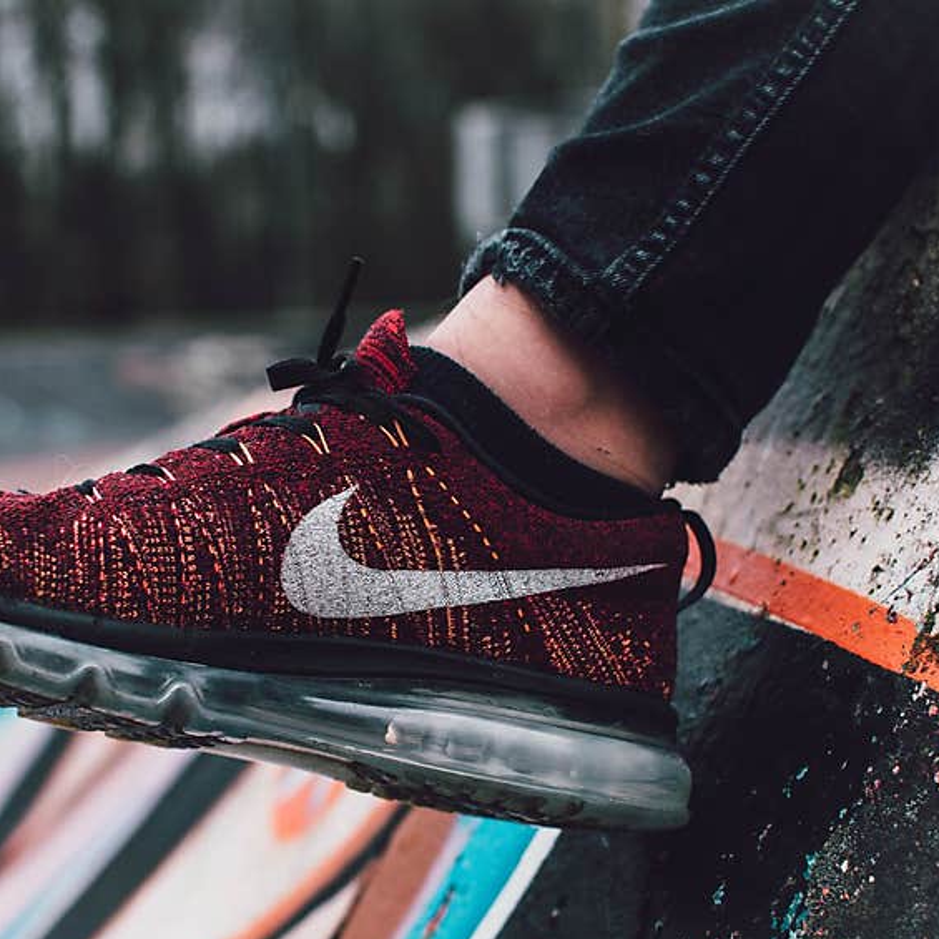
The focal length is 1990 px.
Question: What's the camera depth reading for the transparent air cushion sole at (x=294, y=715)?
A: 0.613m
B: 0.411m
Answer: A: 0.613m

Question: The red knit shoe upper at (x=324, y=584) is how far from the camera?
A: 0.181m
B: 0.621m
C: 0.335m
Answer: B: 0.621m

